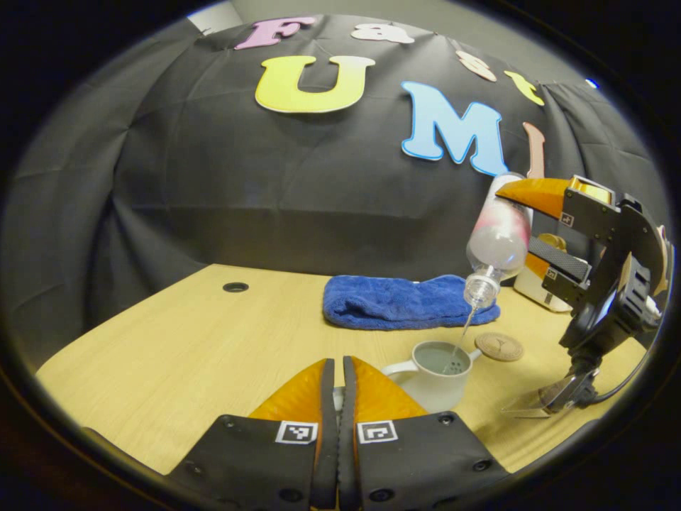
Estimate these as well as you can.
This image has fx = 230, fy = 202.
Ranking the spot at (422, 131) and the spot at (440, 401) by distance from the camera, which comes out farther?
I think the spot at (422, 131).
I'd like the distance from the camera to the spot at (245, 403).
Somewhere near 163 mm.
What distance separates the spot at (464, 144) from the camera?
532 mm, roughly.
